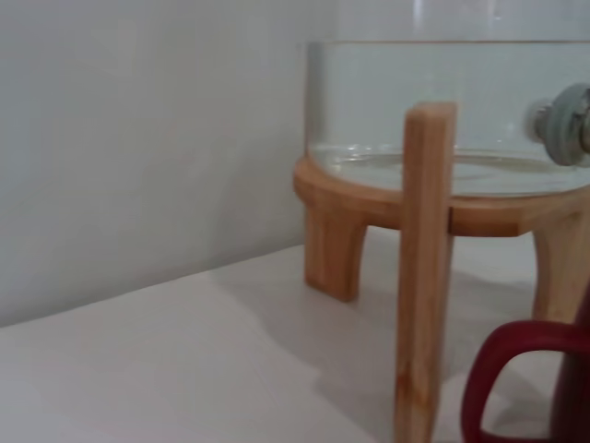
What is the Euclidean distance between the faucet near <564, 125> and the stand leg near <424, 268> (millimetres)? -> 81 mm
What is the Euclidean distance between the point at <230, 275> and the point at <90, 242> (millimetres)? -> 102 mm
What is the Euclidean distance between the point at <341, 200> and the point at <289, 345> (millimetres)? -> 112 mm
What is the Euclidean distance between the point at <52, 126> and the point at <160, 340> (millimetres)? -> 144 mm
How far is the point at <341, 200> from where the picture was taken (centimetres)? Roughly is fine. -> 25 cm
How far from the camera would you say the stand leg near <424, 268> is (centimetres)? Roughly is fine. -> 21 cm
